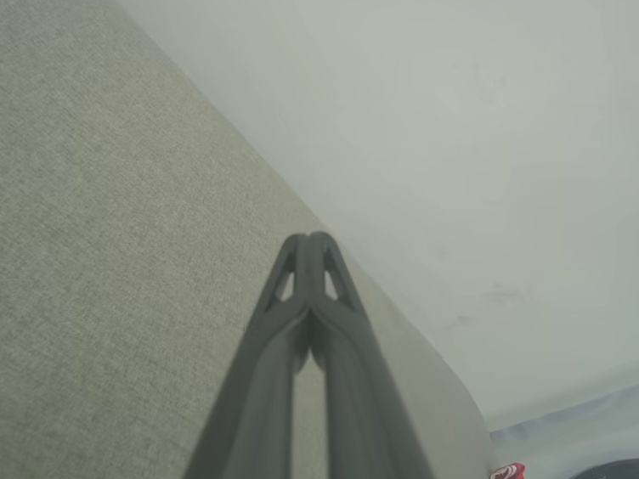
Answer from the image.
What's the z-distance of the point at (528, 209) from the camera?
72.2 centimeters
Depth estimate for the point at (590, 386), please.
103.5 centimeters
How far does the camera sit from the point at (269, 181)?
40.6 centimeters
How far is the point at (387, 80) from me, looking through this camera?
59.4 centimeters
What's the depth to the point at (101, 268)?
20.4 centimeters
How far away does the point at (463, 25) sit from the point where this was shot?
54.4 centimeters
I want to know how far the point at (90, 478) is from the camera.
16.4 centimeters
